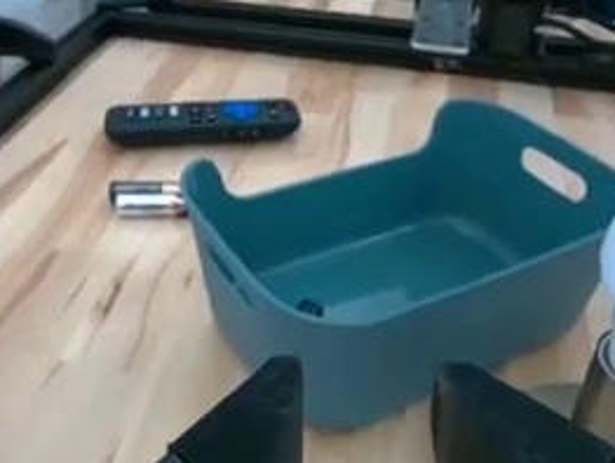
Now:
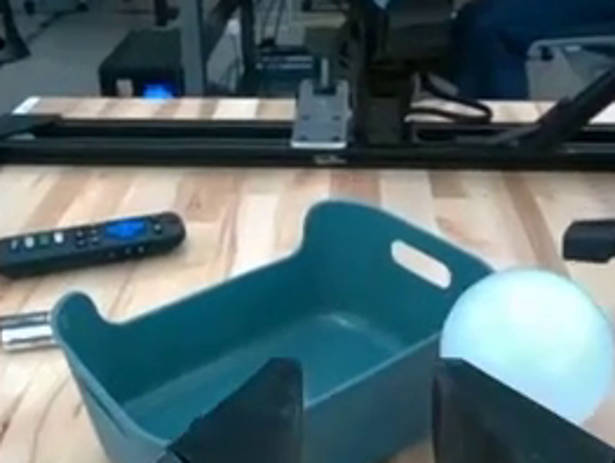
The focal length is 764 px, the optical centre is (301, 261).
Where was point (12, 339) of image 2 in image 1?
[127, 204]
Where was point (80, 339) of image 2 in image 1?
[208, 205]
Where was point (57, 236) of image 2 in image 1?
[172, 109]
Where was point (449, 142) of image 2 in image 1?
[576, 59]
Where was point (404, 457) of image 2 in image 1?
[518, 364]
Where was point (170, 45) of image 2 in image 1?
out of view
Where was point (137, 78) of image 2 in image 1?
out of view
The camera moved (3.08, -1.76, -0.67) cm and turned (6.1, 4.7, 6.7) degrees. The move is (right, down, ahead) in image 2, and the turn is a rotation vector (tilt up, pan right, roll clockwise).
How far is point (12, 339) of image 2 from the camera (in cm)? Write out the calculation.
Same point in image 1: (127, 204)
Lens distortion: small
With the camera's turn undone = (127, 204) rotated by (-6.1, -4.7, -6.7) degrees = (59, 310)
Parallax in x = 59 - 12 = 47 px
Pixels from centre = 59 - 301 = -242 px
Depth = (focal length * move right - pixels from centre * move ahead) / parallax = (764 * 3.08 - (-242) * (-0.67)) / 47 = (2353.12 - 162.14) / 47 = 2190.98 / 47 = 46.6 cm
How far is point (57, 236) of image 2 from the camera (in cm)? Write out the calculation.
Same point in image 1: (172, 109)
Lens distortion: small
With the camera's turn undone = (172, 109) rotated by (-6.1, -4.7, -6.7) degrees = (97, 210)
Parallax in x = 97 - 57 = 40 px
Pixels from centre = 97 - 301 = -204 px
Depth = (focal length * move right - pixels from centre * move ahead) / parallax = (764 * 3.08 - (-204) * (-0.67)) / 40 = (2353.12 - 136.68) / 40 = 2216.44 / 40 = 55.4 cm
